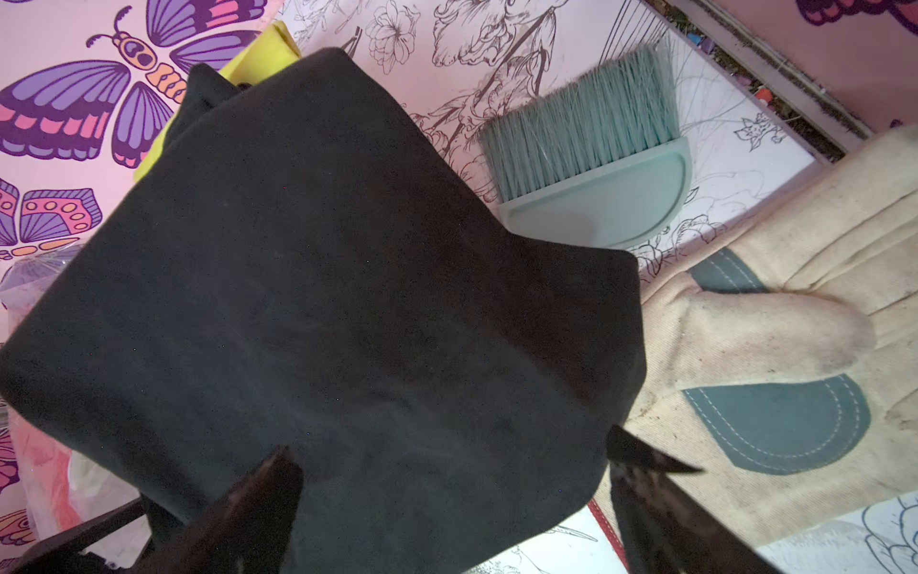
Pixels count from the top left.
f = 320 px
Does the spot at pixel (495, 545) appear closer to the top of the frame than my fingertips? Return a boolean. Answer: False.
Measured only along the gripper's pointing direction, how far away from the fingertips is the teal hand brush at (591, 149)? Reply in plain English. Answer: 6.6 in.
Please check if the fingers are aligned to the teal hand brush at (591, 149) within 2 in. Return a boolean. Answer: False
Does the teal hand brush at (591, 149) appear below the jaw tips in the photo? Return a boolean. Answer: False.
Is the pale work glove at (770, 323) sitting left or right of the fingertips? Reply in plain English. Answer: I'd say right.
